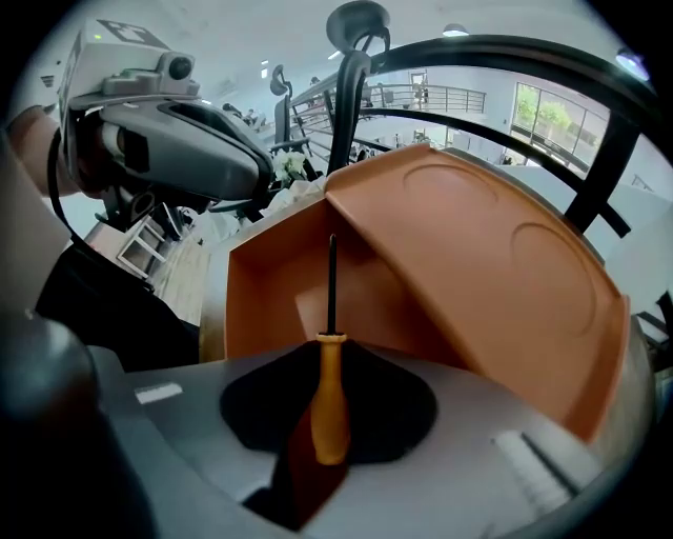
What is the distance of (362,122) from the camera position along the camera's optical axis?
349.2 cm

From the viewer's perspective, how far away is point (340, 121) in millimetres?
296

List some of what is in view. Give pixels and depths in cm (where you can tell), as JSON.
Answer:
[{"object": "screwdriver", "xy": [330, 362], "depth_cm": 9.7}, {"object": "orange container", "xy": [263, 299]}]

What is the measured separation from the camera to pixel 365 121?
3.494m

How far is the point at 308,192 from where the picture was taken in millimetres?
843

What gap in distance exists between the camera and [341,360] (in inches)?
3.87

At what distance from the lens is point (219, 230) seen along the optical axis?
202.0 cm

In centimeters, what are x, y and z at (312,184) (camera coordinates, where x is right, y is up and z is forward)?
(-11.7, 46.3, 87.2)

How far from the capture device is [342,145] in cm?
36.3

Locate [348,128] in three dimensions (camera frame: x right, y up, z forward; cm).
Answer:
(3.9, 33.2, 32.2)

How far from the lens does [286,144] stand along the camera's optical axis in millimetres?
768
